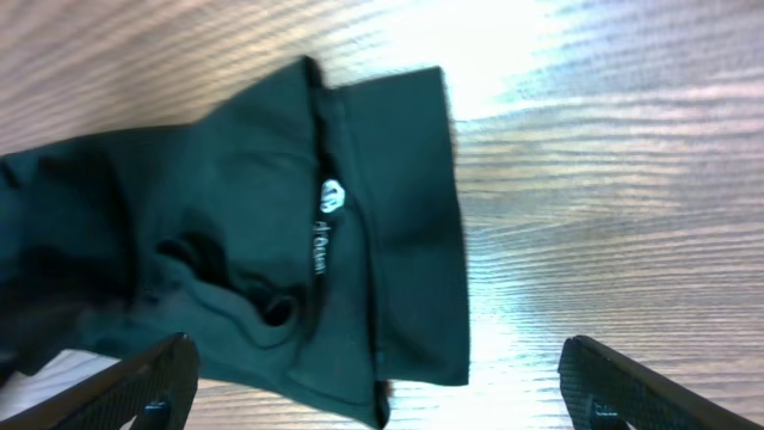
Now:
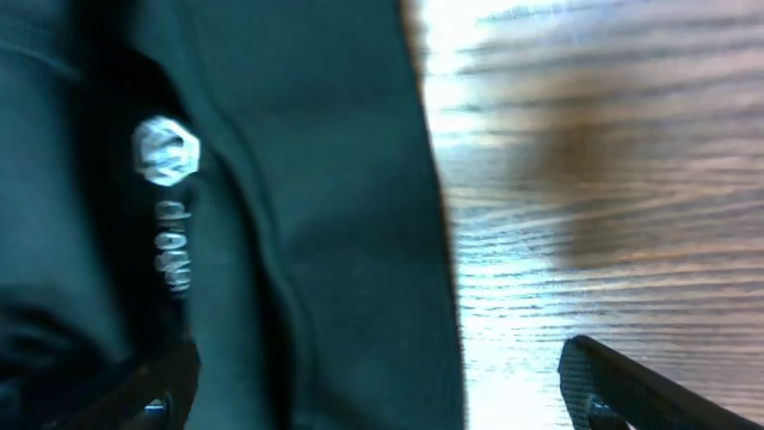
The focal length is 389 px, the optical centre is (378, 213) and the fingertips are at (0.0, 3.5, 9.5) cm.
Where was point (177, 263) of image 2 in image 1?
[319, 253]
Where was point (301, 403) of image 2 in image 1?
[380, 334]
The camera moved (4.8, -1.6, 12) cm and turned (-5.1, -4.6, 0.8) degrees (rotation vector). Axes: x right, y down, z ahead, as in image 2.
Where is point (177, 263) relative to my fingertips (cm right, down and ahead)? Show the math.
Same point in image 1: (319, 253)
Lens distortion: small
Without the rotation = (319, 253) rotated by (5.1, 4.6, -0.8) degrees = (351, 219)
Parallax in x = 351 - 177 = 174 px
Pixels from centre = 351 - 378 = -27 px
Depth = (focal length · move right - pixels from centre · move ahead) / parallax = (389 · 4.8 - (-27) · 12) / 174 = (1867.2 - (-324)) / 174 = 2191.2 / 174 = 12.6 cm
Right of the camera = (x - centre x) · depth / focal length = (177 - 378) · 12.6 / 389 = -6.5 cm
Down from the camera = (y - centre y) · depth / focal length = (263 - 213) · 12.6 / 389 = 1.6 cm
Offset = (right, down, depth) - fingertips = (-6.5, 1.6, 12.6) - (0.0, 3.5, 9.5) = (-6.5, -1.9, 3.1) cm
If I closed now, would that point be between the fingertips? no
